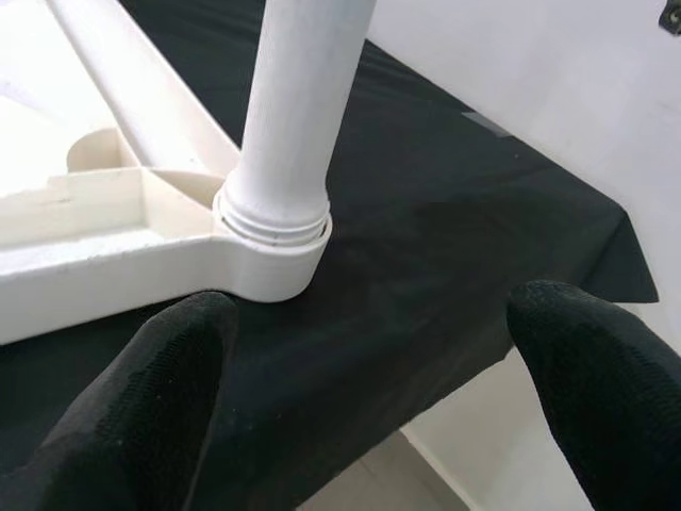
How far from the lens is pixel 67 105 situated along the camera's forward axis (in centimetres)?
26.6

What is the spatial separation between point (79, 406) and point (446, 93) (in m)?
0.535

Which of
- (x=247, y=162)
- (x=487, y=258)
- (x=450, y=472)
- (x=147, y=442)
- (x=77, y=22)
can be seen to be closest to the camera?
(x=147, y=442)

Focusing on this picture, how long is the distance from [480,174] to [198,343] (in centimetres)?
35.2

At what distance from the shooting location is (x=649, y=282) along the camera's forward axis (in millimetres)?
415

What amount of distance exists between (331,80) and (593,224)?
319 mm

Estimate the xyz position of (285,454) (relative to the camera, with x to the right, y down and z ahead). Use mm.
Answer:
(-25, 86, 184)

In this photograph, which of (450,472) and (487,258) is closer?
(487,258)

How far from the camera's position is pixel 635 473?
63 millimetres

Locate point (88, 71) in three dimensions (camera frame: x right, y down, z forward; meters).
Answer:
(-0.181, -0.128, 0.304)

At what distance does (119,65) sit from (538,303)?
33.9 cm

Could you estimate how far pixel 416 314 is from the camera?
0.236 metres

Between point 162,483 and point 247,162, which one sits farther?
point 247,162

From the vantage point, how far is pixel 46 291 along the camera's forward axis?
157 millimetres

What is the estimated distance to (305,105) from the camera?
0.526ft

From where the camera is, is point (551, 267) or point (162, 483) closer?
point (162, 483)

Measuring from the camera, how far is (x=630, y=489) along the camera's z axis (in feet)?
0.208

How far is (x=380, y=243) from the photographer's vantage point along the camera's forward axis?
0.886 feet

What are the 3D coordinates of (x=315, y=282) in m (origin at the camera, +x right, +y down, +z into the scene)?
(-0.015, 0.015, 0.228)

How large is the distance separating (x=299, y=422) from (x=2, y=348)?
117 mm

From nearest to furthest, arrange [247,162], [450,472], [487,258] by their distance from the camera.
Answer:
[247,162], [487,258], [450,472]

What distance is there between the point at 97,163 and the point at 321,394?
0.153 metres

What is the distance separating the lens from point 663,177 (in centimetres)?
41.0
